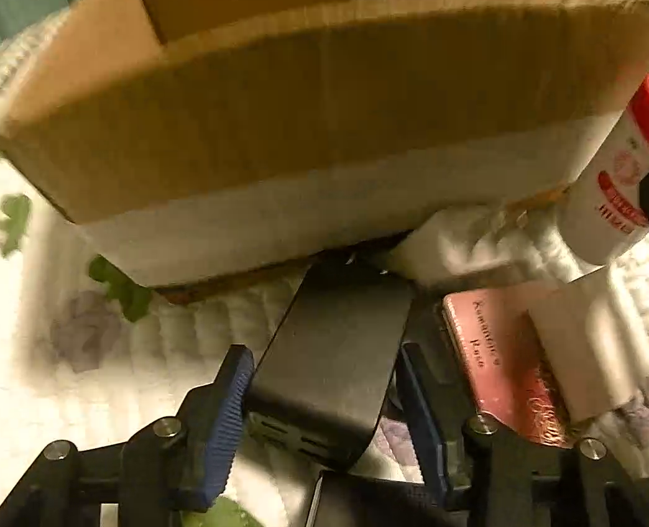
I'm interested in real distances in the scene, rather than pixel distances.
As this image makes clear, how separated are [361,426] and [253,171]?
0.247ft

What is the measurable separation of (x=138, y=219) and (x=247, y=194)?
35 millimetres

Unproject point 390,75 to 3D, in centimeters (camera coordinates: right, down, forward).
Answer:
(1.5, -4.4, 8.1)

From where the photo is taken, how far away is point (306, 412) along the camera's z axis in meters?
0.101

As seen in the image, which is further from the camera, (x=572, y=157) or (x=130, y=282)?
(x=130, y=282)

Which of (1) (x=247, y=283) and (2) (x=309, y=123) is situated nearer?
(2) (x=309, y=123)

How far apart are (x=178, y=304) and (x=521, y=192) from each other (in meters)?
0.158

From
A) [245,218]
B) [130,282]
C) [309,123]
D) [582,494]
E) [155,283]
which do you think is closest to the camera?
[582,494]

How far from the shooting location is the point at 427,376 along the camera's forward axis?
98 mm

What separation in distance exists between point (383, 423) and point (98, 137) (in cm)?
13.2

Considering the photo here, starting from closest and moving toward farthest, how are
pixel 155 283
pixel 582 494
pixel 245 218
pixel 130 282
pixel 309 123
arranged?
pixel 582 494 < pixel 309 123 < pixel 245 218 < pixel 155 283 < pixel 130 282

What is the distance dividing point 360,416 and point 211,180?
0.077m

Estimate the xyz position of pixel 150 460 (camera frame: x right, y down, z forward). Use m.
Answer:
(-0.036, 0.041, 0.065)

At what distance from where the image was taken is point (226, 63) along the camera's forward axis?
0.071 metres

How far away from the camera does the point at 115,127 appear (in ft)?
0.252

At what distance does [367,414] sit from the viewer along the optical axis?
0.329ft

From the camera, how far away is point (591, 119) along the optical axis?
0.108 metres

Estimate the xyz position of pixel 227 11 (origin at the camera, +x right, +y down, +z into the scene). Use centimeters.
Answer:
(-6.4, -16.6, 20.7)

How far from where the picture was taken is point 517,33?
0.073 metres

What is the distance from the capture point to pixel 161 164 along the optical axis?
9.0 cm

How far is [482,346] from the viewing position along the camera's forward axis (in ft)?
0.406

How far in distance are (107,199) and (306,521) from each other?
0.115 meters

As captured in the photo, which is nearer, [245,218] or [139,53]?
[245,218]
